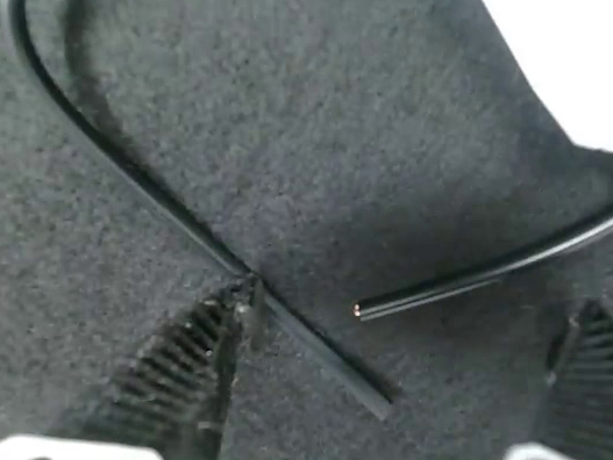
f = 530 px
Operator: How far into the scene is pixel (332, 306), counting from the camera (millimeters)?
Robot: Around 120 millimeters.
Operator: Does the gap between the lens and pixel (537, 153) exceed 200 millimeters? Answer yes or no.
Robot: No.
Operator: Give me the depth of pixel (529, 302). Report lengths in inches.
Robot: Around 5 inches.
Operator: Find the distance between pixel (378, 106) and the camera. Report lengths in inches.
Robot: Around 4 inches.
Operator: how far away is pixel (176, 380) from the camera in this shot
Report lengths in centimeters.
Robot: Around 9 centimeters.
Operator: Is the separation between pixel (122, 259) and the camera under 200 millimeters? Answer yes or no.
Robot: Yes.
